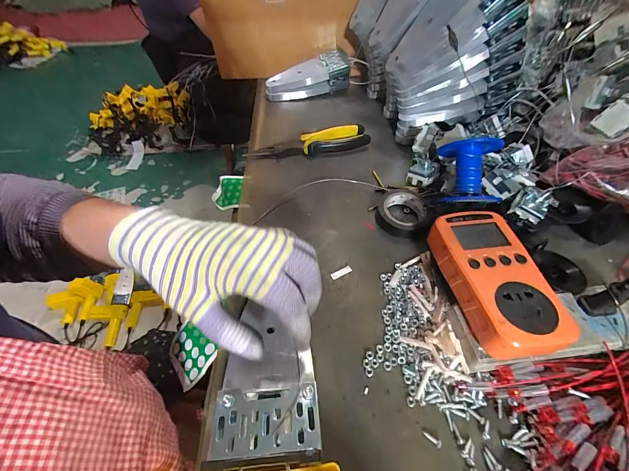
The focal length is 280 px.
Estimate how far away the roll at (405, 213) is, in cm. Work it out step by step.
Opposite edges: (374, 216), (429, 216)
Actual span parallel to the image plane ≈ 6.8 cm
Span in pixels = 429 - 374 = 55 px
Distance from the camera = focal length * actual span / span in pixels = 280 * 6.8 / 55 = 34.6 cm
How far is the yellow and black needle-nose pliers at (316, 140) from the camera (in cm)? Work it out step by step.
Opposite edges: (245, 155), (369, 135)
Actual span parallel to the image plane ≈ 19.6 cm
Span in pixels = sqrt((369 - 245)^2 + (155 - 135)^2) = 126 px
Distance from the camera = focal length * actual span / span in pixels = 280 * 19.6 / 126 = 43.6 cm
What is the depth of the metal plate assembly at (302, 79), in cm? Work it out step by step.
Opposite edges: (265, 91), (350, 66)
Actual span parallel to the image plane ≈ 17.6 cm
Span in pixels = sqrt((350 - 265)^2 + (91 - 66)^2) = 89 px
Distance from the camera = focal length * actual span / span in pixels = 280 * 17.6 / 89 = 55.4 cm
